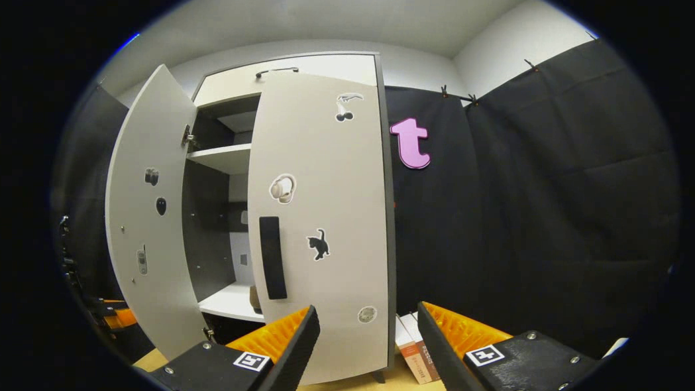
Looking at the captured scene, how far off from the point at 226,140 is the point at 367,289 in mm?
734

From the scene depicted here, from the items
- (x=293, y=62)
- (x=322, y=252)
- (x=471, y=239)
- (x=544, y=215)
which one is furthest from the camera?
(x=471, y=239)

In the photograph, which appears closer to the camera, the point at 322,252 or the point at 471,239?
the point at 322,252

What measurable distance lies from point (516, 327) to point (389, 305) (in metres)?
0.915

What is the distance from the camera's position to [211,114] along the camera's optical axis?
1.801 ft

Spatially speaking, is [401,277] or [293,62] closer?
[293,62]

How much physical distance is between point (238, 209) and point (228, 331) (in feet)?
1.690

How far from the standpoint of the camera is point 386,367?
0.373 metres

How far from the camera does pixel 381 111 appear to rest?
448mm

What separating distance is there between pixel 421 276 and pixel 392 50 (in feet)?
7.924

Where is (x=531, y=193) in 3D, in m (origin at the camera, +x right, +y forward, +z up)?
(0.868, 0.731, 0.029)

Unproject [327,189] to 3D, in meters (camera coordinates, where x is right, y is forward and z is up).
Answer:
(-0.037, 0.395, 0.012)

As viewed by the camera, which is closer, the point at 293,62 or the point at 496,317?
the point at 293,62

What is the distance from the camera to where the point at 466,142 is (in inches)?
41.33

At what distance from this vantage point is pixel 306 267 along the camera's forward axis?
1.197 feet

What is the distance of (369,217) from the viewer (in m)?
0.411

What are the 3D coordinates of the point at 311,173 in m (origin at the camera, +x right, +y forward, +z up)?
(-0.068, 0.390, 0.046)

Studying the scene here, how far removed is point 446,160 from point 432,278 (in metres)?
0.672

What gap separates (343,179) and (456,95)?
130.5 cm

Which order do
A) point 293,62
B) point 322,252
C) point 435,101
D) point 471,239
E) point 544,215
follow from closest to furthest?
point 322,252, point 293,62, point 544,215, point 471,239, point 435,101

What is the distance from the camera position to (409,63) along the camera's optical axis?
1.761 meters

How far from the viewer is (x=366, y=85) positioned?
450 millimetres

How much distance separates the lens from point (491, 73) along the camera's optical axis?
1.358 meters
